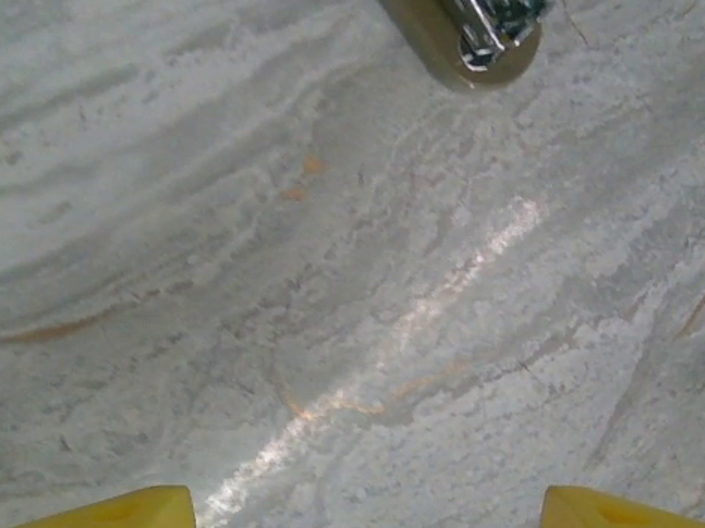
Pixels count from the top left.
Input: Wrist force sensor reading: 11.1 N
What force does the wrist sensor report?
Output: 11.1 N
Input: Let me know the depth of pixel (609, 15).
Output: About 147 millimetres.
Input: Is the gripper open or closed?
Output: The gripper is open, with its two fingers wide apart.
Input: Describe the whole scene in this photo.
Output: The camera looks onto a grey, marble-like surface with pale veins, orange-brown streaks and a diagonal streak of reflected light. A brownish-gold object with a rounded end and a shiny metallic part on it enters from the top edge. Two yellow gripper fingertips show at the bottom corners.
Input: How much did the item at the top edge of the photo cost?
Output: Can't tell from the photo.
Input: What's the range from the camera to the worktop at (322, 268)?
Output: Approximately 134 millimetres.
